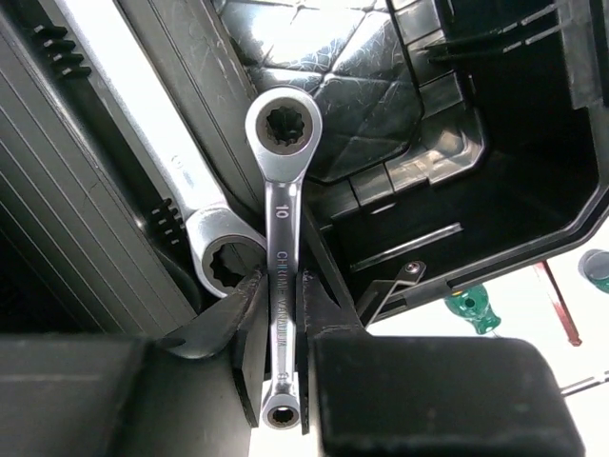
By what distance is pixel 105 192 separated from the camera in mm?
146

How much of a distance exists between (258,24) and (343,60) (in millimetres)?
59

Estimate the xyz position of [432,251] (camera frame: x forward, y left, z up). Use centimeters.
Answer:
(21.3, -7.7, -1.1)

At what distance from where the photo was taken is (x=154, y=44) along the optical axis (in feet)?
0.409

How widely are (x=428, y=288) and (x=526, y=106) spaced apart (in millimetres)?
110

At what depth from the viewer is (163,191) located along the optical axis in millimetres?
146

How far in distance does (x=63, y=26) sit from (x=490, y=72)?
212 millimetres

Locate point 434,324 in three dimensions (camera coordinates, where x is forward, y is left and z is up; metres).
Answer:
(0.334, -0.123, -0.083)

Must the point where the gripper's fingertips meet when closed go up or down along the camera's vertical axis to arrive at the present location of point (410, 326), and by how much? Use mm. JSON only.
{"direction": "down", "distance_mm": 68}

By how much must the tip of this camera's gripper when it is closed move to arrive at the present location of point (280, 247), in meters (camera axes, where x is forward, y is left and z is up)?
(-0.022, 0.000, 0.012)

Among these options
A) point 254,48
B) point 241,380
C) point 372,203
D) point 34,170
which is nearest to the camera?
point 241,380

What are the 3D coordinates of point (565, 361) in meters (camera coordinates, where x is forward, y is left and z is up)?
(0.352, -0.256, -0.123)

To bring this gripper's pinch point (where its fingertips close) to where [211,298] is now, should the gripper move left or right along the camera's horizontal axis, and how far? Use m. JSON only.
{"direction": "left", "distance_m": 0.031}

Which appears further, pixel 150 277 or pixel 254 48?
pixel 254 48

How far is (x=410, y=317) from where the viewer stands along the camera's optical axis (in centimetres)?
33.1

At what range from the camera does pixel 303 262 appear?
0.155m

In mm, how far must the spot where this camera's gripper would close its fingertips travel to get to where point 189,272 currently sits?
39

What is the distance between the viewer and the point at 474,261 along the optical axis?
194 mm

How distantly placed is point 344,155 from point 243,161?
5.69 inches

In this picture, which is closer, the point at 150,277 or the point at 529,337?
the point at 150,277

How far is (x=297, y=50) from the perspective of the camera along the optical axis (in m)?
0.243

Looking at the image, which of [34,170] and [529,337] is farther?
[529,337]

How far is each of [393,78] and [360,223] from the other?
0.332 ft

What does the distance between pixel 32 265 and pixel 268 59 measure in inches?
7.14

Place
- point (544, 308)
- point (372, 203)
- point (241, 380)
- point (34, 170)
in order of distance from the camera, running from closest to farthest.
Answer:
1. point (241, 380)
2. point (34, 170)
3. point (372, 203)
4. point (544, 308)

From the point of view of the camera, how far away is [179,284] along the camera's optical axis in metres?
0.152

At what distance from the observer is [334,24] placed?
0.778 ft
